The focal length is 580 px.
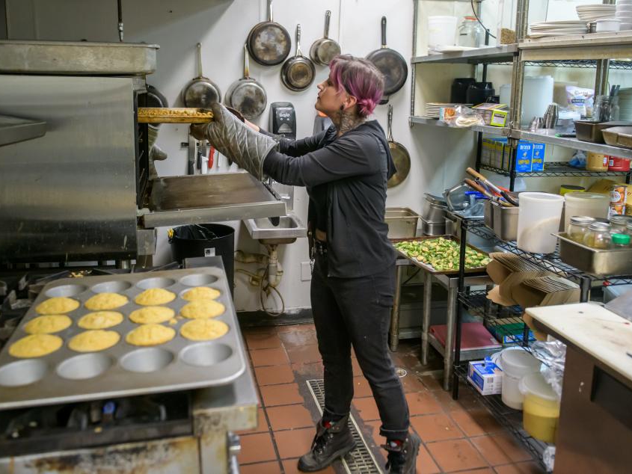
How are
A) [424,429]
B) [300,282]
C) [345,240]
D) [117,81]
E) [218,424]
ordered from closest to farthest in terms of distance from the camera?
[218,424] → [117,81] → [345,240] → [424,429] → [300,282]

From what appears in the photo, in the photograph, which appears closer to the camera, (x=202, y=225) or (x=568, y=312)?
(x=568, y=312)

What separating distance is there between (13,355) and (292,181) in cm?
114

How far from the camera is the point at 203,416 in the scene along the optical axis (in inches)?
49.2

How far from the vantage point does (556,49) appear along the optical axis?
2.61m

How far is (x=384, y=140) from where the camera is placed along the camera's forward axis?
7.64 feet

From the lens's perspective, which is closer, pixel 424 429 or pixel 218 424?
pixel 218 424

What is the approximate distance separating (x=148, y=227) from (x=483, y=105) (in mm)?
2110

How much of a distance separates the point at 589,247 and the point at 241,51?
94.5 inches

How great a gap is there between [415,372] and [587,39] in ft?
6.57

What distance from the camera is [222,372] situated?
1.27 metres

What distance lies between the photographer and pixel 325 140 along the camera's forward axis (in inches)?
98.3

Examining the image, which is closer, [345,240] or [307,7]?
[345,240]

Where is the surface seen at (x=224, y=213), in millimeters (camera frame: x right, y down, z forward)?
(-316, -82, 2011)

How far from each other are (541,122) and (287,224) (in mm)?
1736

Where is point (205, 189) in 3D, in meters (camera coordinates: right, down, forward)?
(-0.47, -0.20, 2.48)

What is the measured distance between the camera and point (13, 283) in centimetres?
187

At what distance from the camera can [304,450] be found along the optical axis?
8.89 feet

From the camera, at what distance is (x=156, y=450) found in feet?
4.06

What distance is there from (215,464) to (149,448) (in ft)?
0.54

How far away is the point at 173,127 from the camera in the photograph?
144 inches

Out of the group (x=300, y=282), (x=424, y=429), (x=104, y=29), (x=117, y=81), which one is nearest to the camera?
(x=117, y=81)

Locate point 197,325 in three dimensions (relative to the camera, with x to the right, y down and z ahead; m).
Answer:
(-0.32, 0.24, 1.55)
